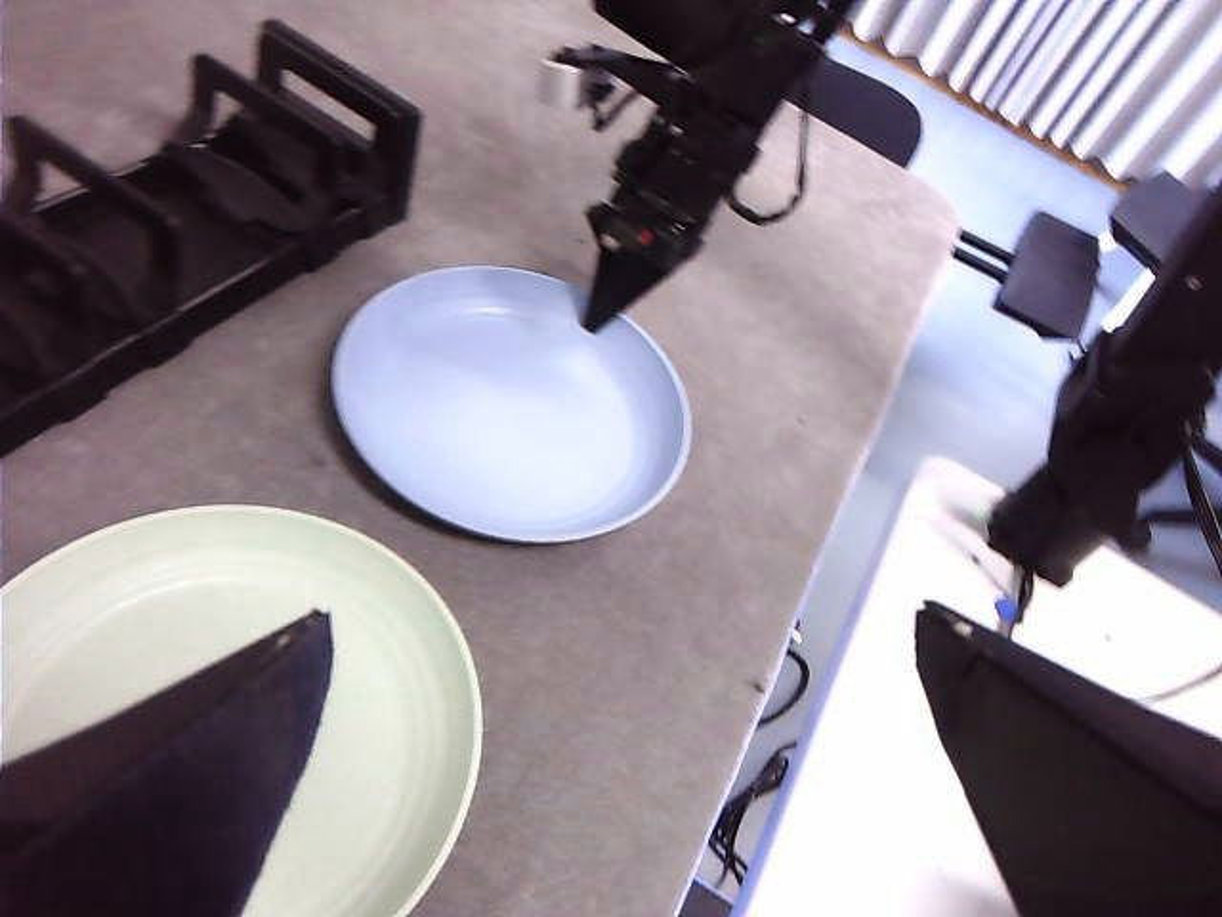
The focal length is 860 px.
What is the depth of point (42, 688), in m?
0.335
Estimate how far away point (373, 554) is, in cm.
39.4
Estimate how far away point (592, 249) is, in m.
0.631
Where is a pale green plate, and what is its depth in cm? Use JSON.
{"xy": [146, 600], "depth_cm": 36.6}
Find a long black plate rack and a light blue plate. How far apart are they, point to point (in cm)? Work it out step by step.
Long black plate rack: at (121, 266), depth: about 46.5 cm
Light blue plate: at (527, 428), depth: about 50.2 cm
Gap across the image: about 22.8 cm
Depth gap = 50.2 - 46.5 = 3.7 cm
Total distance = sqrt(gap across the image^2 + depth gap^2) = sqrt(22.8^2 + 3.7^2) = 23.1 cm
